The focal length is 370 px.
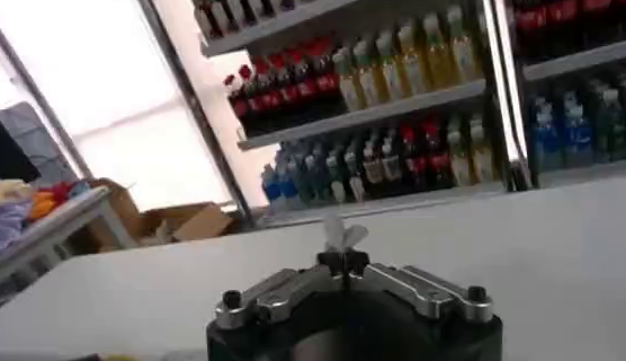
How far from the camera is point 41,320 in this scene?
0.555 metres

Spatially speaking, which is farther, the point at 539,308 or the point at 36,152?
the point at 36,152

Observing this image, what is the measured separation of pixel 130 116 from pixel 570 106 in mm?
2368

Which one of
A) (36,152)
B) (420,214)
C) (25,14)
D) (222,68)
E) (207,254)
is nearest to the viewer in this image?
(420,214)

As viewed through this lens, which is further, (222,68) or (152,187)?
(152,187)

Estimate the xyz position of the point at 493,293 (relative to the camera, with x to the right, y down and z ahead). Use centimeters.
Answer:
(14.7, 9.2, 29.4)

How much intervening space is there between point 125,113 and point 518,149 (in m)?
2.293

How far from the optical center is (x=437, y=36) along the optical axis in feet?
3.426

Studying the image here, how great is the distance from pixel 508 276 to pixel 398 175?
0.954 metres

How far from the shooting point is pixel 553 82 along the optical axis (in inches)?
44.94

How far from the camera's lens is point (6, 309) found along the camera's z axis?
2.112ft

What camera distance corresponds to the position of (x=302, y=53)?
1291 mm

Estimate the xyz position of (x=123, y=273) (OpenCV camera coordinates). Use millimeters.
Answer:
(-295, 145, 596)

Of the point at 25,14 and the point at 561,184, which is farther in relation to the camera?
the point at 25,14

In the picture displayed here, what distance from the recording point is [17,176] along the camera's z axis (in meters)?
1.350

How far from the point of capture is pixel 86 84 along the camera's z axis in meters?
2.422

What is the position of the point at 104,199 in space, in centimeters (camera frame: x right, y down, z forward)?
(-71.4, 6.3, 131.1)

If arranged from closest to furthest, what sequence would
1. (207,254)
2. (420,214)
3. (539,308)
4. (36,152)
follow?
(539,308) → (420,214) → (207,254) → (36,152)

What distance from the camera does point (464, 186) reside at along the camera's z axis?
1174 mm

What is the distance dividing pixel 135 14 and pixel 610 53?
215.3 centimetres

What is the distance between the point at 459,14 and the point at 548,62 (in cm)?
26.7

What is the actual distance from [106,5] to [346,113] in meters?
1.686

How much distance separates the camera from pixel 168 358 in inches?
14.72
